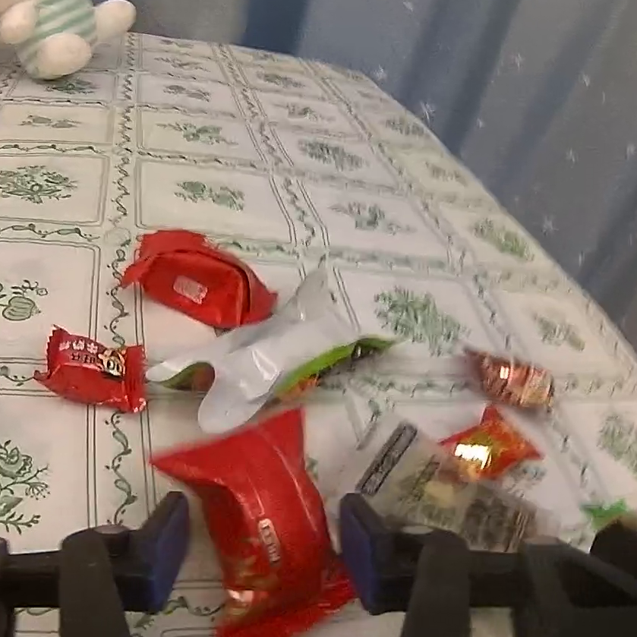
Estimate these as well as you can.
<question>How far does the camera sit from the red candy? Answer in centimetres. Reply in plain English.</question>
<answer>The estimated depth of the red candy from the camera is 23.2 centimeters.</answer>
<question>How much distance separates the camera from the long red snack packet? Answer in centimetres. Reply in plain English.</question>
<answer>The distance between the lens and the long red snack packet is 15.0 centimeters.</answer>
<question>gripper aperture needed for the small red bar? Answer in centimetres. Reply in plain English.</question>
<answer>The real width of the small red bar is roughly 2.1 centimeters.</answer>
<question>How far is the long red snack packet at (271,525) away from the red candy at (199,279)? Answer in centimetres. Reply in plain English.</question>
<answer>Measured point to point, the long red snack packet and the red candy are 11.8 centimeters apart.</answer>
